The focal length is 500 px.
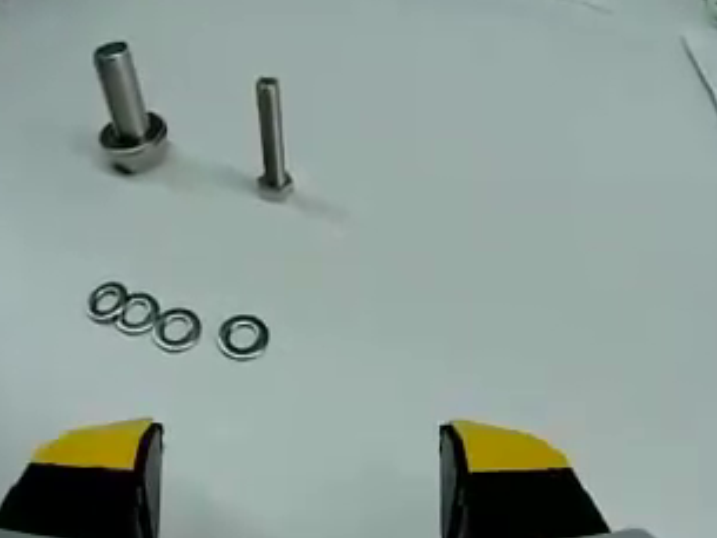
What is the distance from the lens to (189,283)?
20.1cm

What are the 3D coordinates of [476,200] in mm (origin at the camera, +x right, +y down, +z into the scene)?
(59, -33, 240)

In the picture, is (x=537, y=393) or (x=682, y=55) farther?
(x=682, y=55)

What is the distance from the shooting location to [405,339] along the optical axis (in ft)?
0.628

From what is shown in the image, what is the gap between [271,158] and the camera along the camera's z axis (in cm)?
21.9

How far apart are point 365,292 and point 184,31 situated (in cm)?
28.3

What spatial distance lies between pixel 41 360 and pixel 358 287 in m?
0.136

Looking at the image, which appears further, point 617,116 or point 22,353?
point 617,116

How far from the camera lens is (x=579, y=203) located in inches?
9.58

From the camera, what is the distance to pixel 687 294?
209mm

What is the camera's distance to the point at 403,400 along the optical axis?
0.576ft

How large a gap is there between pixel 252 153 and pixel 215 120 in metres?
0.041

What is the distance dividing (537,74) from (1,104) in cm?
40.0

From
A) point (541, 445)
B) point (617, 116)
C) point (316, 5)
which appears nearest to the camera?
point (541, 445)

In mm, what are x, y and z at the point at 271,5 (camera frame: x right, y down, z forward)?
(-70, -226, 380)

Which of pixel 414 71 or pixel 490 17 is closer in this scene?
pixel 414 71

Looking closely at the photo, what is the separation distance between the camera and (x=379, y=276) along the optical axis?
21.0 centimetres

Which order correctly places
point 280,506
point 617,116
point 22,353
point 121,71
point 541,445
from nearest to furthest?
1. point 541,445
2. point 280,506
3. point 22,353
4. point 121,71
5. point 617,116

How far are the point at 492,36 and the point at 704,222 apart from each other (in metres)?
0.220

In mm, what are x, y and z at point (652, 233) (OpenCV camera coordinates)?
(159, -14, 233)

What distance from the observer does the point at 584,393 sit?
179 mm

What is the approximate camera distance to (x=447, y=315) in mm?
199

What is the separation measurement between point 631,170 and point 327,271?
0.195 metres
